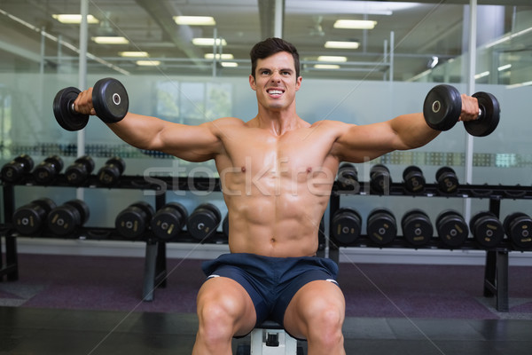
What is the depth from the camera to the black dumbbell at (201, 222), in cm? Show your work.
Edges: (203, 203), (203, 240)
Actual size parallel to the image plane ≈ 25.5 cm
Apparent size = 240 - 203 = 37 px
Focal length ≈ 480 px
Distance = focal length × actual size / apparent size = 480 × 25.5 / 37 = 330.8 cm
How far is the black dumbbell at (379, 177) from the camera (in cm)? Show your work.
Edges: (380, 163), (380, 195)
Actual size parallel to the image plane ≈ 22.1 cm
Apparent size = 195 - 163 = 32 px
Distance = focal length × actual size / apparent size = 480 × 22.1 / 32 = 331.5 cm
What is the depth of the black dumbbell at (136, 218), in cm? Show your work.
Edges: (115, 220), (150, 220)
Actual size parallel to the image plane ≈ 24.5 cm
Apparent size = 150 - 115 = 35 px
Distance = focal length × actual size / apparent size = 480 × 24.5 / 35 = 336.0 cm
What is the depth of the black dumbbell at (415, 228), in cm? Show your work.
Edges: (417, 209), (417, 246)
Actual size parallel to the image plane ≈ 25.4 cm
Apparent size = 246 - 209 = 37 px
Distance = focal length × actual size / apparent size = 480 × 25.4 / 37 = 329.5 cm
